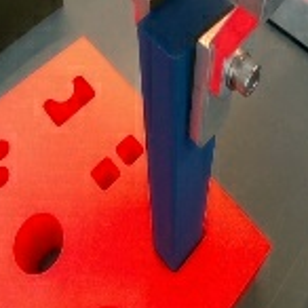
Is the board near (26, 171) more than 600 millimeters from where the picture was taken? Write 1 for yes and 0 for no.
0
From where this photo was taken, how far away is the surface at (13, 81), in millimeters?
about 374 millimeters
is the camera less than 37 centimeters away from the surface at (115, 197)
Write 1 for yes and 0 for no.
1
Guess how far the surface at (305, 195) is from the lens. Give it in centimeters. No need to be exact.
about 31 centimeters
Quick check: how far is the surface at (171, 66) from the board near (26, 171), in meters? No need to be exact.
about 0.19 meters
